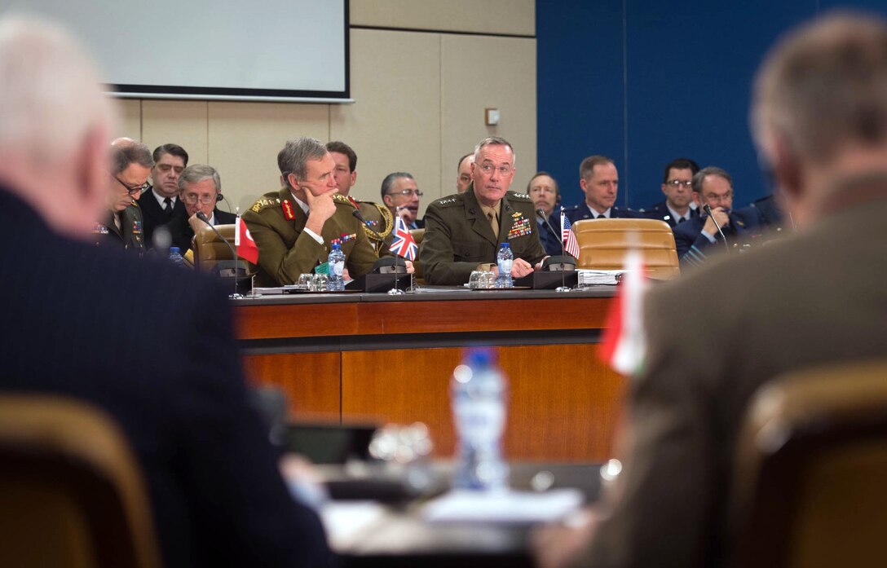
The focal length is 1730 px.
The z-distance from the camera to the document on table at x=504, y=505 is 3.04 m.
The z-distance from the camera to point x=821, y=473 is 2.57 m.
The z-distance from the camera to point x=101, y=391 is 2.69 m.
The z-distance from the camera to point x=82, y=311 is 2.71 m.
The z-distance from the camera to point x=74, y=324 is 2.70 m.
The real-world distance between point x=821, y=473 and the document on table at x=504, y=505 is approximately 0.67 m.
